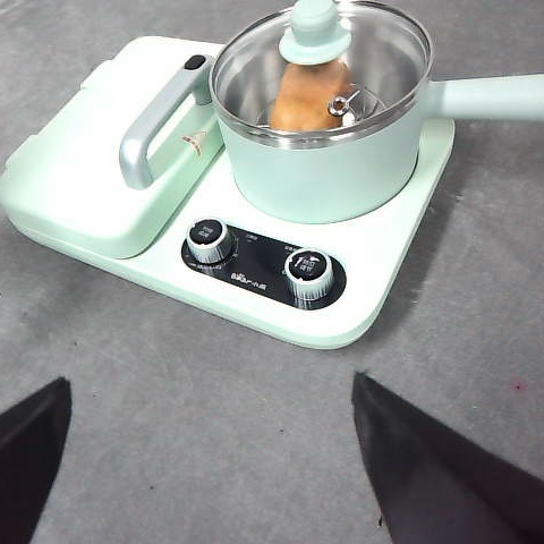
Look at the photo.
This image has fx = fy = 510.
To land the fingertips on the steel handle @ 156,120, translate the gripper 4.3 centimeters to the left, 3.6 centimeters up and 32.1 centimeters forward.
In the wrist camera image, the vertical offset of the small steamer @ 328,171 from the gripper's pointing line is 0.8 centimeters up.
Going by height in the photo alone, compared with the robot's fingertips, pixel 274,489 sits lower.
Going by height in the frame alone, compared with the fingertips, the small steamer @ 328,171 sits higher.
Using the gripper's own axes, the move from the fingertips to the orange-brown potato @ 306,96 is 6.8 centimeters to the right, 5.5 centimeters up and 28.0 centimeters forward.
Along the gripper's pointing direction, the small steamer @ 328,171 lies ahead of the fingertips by 25.2 centimeters.
